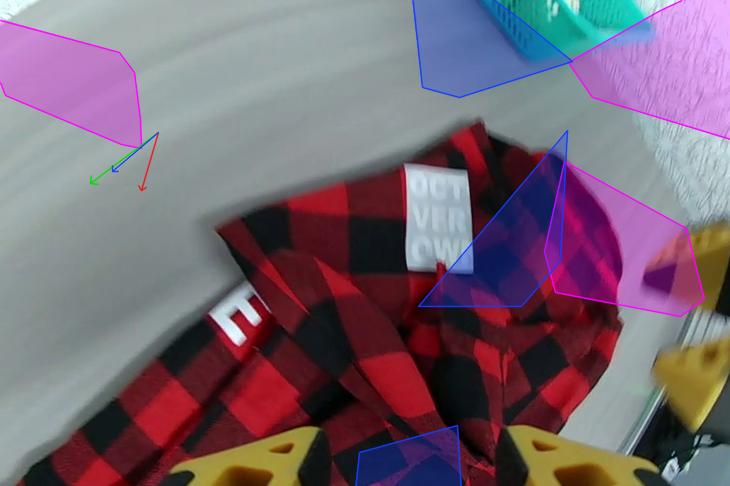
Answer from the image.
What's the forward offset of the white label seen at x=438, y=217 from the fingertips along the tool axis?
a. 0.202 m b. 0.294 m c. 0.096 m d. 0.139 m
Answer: a
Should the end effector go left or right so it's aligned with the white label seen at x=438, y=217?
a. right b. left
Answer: a
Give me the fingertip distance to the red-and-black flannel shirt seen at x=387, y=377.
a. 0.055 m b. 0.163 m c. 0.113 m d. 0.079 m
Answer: c
